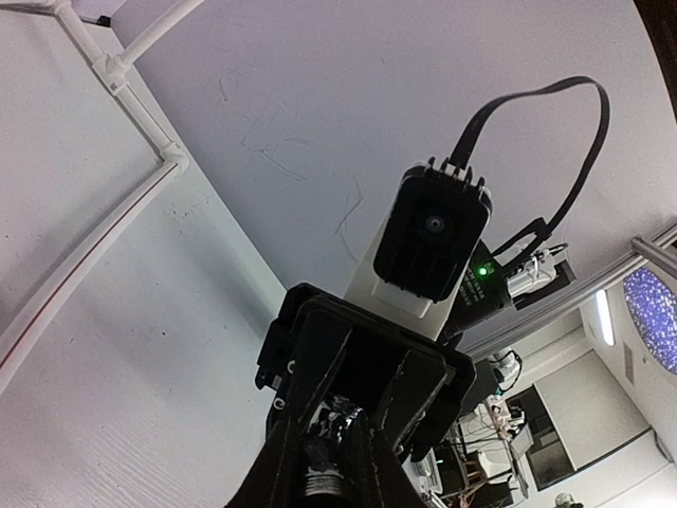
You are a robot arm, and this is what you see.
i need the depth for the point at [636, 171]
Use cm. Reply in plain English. From the viewpoint of this photo, the point at [636, 171] is 57.1 cm away.
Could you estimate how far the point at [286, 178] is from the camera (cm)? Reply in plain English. The distance from the camera to the point at [286, 178] comes out to 65.9 cm.
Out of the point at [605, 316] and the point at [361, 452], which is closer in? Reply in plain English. Comparing how far the point at [605, 316] and the point at [361, 452] are from the camera, the nearer is the point at [361, 452].
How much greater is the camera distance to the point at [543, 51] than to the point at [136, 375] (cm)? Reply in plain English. The additional distance from the camera to the point at [543, 51], beyond the point at [136, 375], is 20.7 cm.
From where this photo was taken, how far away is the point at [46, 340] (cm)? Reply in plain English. The estimated depth of the point at [46, 340] from the camera is 23.2 cm.
